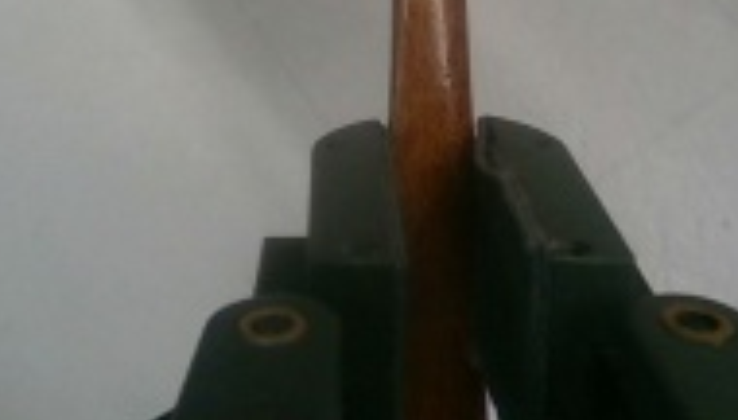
How far off is pixel (x=429, y=118) from pixel (x=728, y=145)? Measure in mm. Return JSON.
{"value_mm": 120}
Compare the depth of pixel (x=572, y=196) and pixel (x=301, y=398). Which is farther? Return JSON.
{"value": "pixel (x=572, y=196)"}
I'd like the distance from the camera to pixel (x=724, y=122). Measure in mm. Return JSON.
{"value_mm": 191}
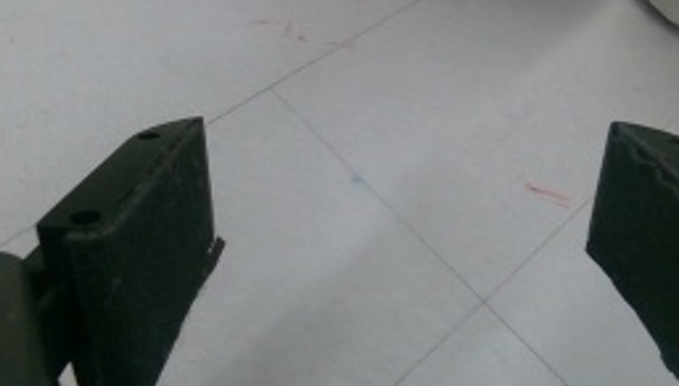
How far off is pixel (x=577, y=167) from pixel (x=72, y=75)? Measure in mm. Return JSON.
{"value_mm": 160}
Compare the depth of pixel (x=321, y=363) and pixel (x=72, y=75). Which is farther? Return JSON.
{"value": "pixel (x=72, y=75)"}
I'd like the distance from the camera to pixel (x=577, y=167). Measure in mm. Return JSON.
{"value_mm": 177}
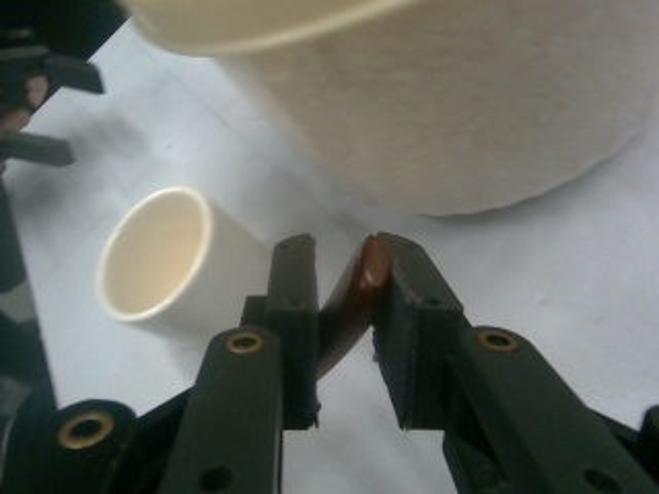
How far off is pixel (x=655, y=276) from pixel (x=340, y=77)? Measure in mm. Return JSON.
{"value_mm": 130}
Compare the depth of pixel (x=375, y=56) and pixel (x=118, y=157). Which is farther? Return JSON.
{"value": "pixel (x=118, y=157)"}
I'd like the distance from the camera to pixel (x=627, y=56). Measure in mm. Return JSON.
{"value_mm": 124}
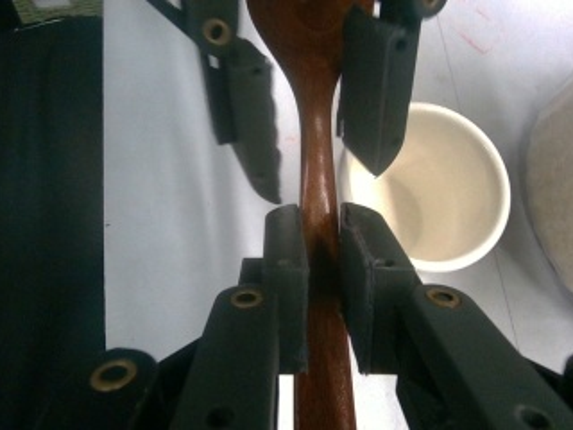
How far off is pixel (x=51, y=346) from pixel (x=117, y=255)? Measure in mm. Return JSON.
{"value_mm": 108}
Compare the depth of pixel (x=256, y=133) and pixel (x=201, y=223). Which is farther? Return JSON.
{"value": "pixel (x=201, y=223)"}
I'd like the distance from the camera to pixel (x=430, y=92). Measure in mm. Return JSON.
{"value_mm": 229}
